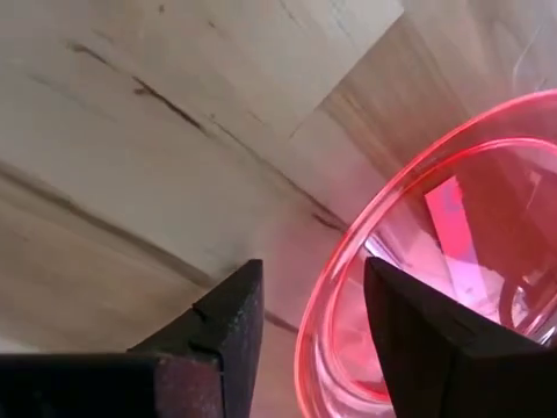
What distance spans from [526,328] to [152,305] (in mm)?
165

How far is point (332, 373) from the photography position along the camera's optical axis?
0.147m

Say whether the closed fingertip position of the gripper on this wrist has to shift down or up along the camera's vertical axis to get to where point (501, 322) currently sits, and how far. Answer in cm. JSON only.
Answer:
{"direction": "down", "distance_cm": 3.1}

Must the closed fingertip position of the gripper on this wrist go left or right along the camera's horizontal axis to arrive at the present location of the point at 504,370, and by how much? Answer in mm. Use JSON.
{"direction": "right", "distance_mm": 18}

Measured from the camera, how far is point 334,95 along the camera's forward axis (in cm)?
9.8

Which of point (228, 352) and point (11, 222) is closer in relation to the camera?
point (228, 352)

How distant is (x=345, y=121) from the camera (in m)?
0.103

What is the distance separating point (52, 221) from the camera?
9.0 centimetres

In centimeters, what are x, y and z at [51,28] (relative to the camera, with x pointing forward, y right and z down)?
(7.4, -4.5, -3.5)

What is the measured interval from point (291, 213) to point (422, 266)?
5.9cm

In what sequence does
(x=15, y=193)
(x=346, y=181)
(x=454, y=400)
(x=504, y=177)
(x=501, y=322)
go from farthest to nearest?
(x=501, y=322) → (x=504, y=177) → (x=346, y=181) → (x=15, y=193) → (x=454, y=400)

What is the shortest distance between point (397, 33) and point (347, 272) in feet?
0.240

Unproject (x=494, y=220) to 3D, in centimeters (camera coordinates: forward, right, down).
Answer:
(13.8, 8.0, 0.4)

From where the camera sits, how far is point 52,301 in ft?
0.323

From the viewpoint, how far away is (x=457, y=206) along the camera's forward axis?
0.426 feet

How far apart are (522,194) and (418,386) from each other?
99mm

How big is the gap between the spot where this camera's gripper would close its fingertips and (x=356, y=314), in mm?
38

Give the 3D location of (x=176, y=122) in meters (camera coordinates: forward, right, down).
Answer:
(0.089, -0.024, -0.020)

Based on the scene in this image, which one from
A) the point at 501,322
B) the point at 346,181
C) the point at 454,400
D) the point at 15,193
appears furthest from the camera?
the point at 501,322

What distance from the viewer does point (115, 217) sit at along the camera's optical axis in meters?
0.094

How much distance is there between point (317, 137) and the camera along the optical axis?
0.102 metres

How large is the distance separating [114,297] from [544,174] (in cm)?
15.1

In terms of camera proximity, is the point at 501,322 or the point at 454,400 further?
the point at 501,322

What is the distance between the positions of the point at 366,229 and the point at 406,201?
0.016m

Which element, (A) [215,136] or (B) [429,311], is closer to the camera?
(B) [429,311]

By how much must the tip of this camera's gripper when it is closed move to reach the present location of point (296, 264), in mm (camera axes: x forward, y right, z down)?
(9, -6, -2)

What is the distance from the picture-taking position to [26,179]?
84 millimetres
